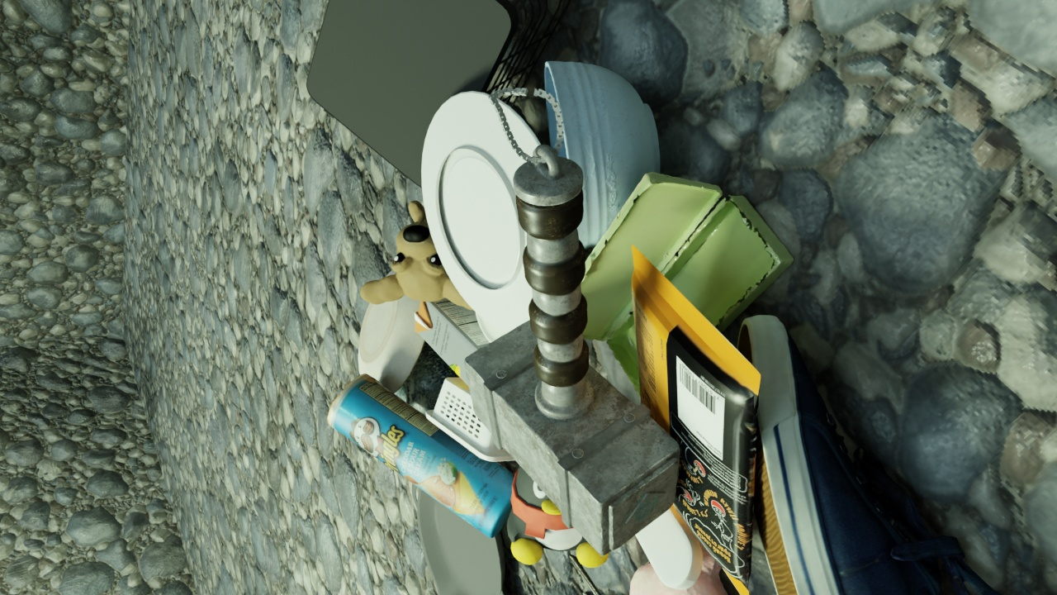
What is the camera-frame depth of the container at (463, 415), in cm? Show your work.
Opposite edges: (447, 377), (501, 462)
Actual span across the line of sight: about 10.7 cm
Span in the image = sqrt((501 - 447)^2 + (462 - 377)^2) = 101 px
Focal length: about 760 px
Distance from the camera = focal length * actual span / span in the image = 760 * 10.7 / 101 = 80.5 cm
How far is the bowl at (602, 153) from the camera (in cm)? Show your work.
Opposite edges: (547, 61), (601, 237)
Actual span across the line of sight: about 14.5 cm
Span in the image = sqrt((601 - 547)^2 + (237 - 61)^2) = 184 px
Distance from the camera = focal length * actual span / span in the image = 760 * 14.5 / 184 = 59.9 cm
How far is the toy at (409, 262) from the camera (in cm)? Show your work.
Opposite edges: (360, 296), (461, 296)
Actual span across the line of sight: about 10.8 cm
Span in the image = 461 - 360 = 101 px
Distance from the camera = focal length * actual span / span in the image = 760 * 10.8 / 101 = 81.3 cm
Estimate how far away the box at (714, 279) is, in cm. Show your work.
Opposite edges: (586, 337), (749, 202)
Actual span across the line of sight: about 16.5 cm
Span in the image = sqrt((749 - 586)^2 + (337 - 202)^2) = 212 px
Distance from the camera = focal length * actual span / span in the image = 760 * 16.5 / 212 = 59.2 cm
